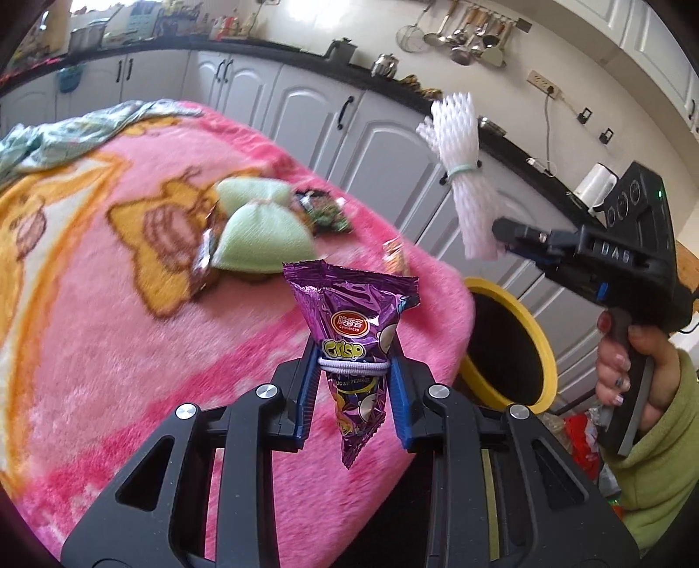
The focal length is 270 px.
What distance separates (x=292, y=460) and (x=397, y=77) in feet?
4.889

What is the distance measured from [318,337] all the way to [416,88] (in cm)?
123.4

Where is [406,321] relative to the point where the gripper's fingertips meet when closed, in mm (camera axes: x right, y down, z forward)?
(53, 6, 114)

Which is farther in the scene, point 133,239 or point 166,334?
point 133,239

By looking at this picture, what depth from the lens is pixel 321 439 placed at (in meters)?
0.144

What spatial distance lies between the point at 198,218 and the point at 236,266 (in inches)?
3.71

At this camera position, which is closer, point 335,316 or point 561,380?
point 335,316

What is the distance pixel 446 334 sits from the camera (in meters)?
0.247

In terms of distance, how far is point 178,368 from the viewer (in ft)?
0.448

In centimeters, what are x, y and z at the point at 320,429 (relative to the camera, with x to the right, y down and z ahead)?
(-1.8, 9.5, 14.9)

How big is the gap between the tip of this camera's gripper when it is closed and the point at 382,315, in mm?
37

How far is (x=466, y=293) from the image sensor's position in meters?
0.319

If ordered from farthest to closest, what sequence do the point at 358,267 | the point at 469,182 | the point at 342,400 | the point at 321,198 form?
the point at 321,198
the point at 358,267
the point at 469,182
the point at 342,400

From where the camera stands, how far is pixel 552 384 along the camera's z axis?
13.26 inches

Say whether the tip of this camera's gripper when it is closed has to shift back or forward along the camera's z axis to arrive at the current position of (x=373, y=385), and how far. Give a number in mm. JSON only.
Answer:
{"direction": "back", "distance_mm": 29}

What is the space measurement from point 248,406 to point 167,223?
0.733 ft

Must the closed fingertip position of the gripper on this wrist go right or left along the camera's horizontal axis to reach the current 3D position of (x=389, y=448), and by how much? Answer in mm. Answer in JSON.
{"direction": "right", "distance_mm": 27}

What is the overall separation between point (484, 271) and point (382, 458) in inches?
30.70

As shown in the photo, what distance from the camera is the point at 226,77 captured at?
0.928m

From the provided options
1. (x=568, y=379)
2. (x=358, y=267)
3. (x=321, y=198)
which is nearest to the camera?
(x=358, y=267)

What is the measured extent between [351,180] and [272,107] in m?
0.478

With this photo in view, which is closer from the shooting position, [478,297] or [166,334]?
[166,334]

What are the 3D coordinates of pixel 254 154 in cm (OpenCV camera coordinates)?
(-14.3, -18.6, 35.9)

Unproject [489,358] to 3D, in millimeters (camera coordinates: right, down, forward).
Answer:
(305, 174, 510)

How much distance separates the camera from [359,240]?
0.308m

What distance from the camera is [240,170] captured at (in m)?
0.317

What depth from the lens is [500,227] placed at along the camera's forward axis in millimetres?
170
